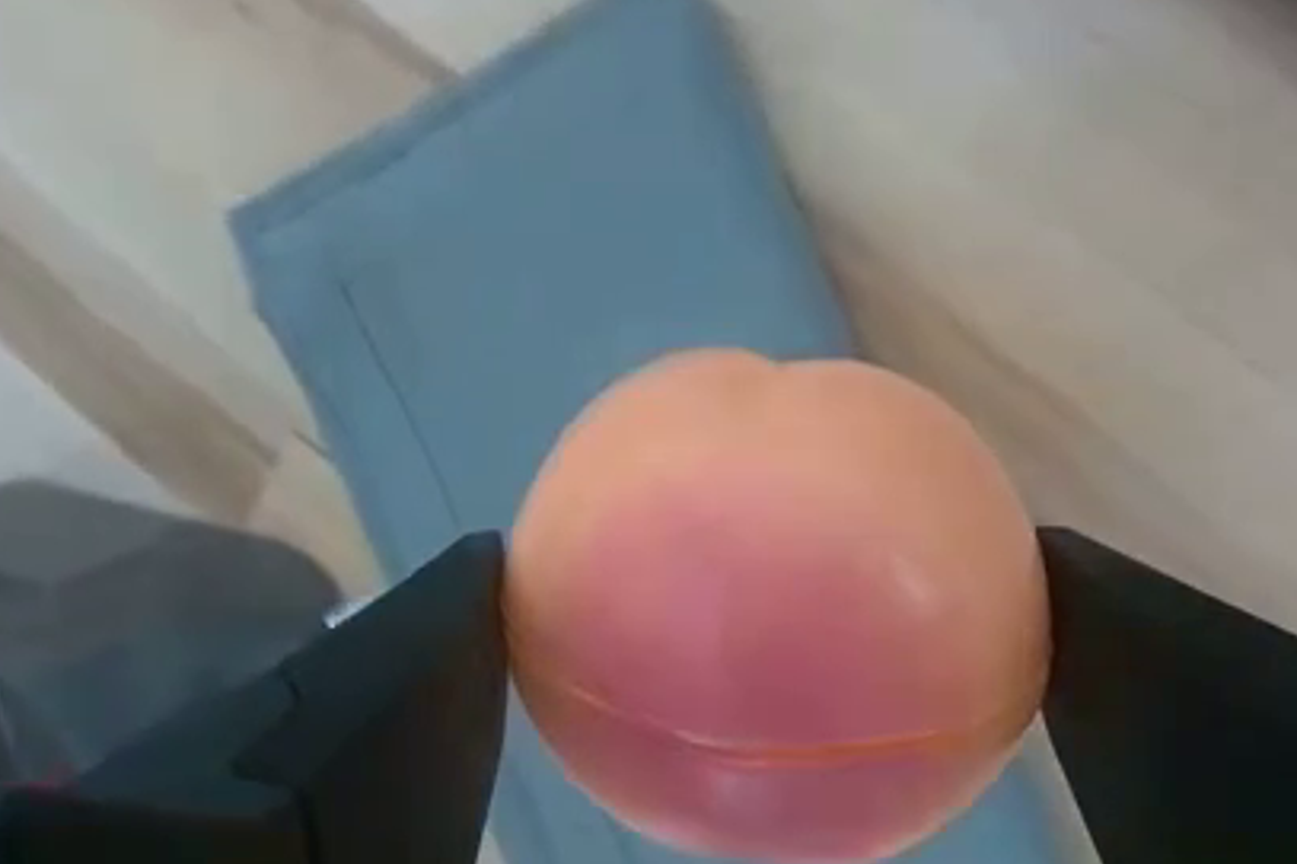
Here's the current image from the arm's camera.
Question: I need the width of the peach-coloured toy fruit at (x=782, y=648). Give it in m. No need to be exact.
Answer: 0.05

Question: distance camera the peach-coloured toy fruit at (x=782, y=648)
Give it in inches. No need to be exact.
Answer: 3

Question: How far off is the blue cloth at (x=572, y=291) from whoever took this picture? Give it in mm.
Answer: 201

